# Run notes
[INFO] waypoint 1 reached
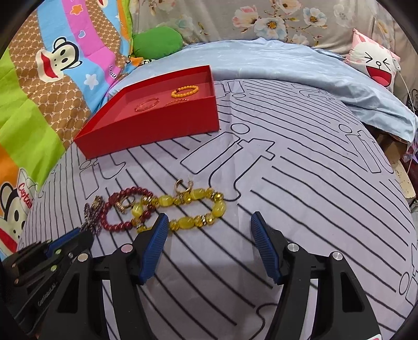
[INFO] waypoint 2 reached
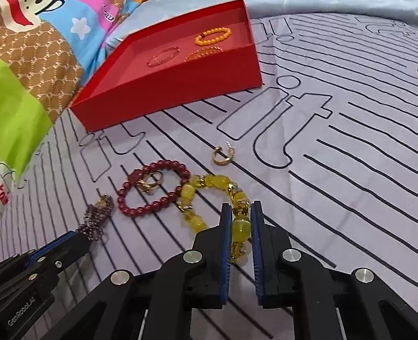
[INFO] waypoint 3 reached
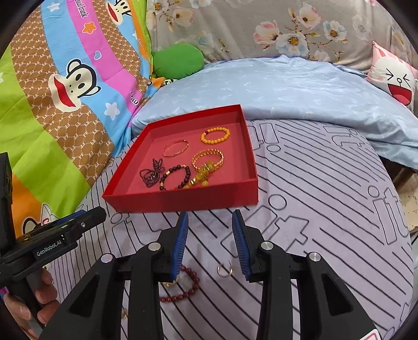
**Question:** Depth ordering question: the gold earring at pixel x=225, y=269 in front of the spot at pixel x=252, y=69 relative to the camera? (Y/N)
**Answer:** Y

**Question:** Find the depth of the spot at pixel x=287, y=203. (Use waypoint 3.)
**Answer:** 197 millimetres

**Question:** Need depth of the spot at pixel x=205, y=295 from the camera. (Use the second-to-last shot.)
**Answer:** 65 millimetres

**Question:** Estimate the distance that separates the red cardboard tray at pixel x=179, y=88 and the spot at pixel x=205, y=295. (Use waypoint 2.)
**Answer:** 213 millimetres

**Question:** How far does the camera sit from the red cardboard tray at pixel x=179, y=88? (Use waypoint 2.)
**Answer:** 236 millimetres

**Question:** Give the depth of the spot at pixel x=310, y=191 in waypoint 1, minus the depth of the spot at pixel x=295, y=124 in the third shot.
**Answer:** -189 millimetres

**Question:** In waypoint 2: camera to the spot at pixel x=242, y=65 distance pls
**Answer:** 212 millimetres

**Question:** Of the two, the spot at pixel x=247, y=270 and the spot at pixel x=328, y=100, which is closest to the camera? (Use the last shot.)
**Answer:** the spot at pixel x=247, y=270

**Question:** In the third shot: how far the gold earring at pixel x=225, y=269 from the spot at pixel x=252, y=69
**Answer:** 852 millimetres

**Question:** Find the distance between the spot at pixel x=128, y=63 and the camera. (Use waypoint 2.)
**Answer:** 403 millimetres

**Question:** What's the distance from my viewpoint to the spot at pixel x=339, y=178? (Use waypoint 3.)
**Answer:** 196 millimetres

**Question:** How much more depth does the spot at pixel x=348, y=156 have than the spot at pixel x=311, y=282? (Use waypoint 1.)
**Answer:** 64 millimetres

